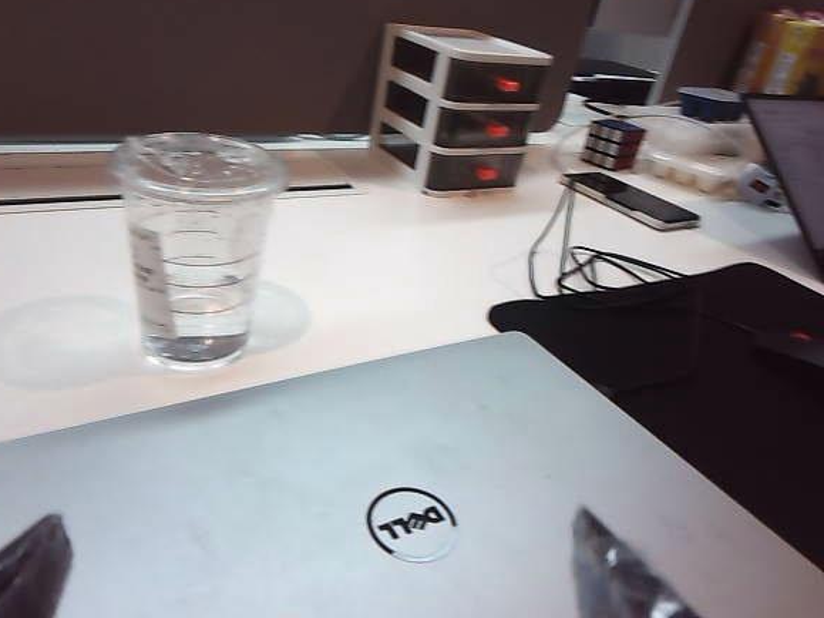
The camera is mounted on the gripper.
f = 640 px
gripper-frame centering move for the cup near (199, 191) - 8.4 centimeters to the left, 4.0 centimeters down
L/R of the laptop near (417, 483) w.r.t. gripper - Right
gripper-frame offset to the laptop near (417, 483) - 2.5 centimeters to the right, 15.3 centimeters down, 15.5 centimeters forward
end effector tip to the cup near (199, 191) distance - 25.6 centimeters
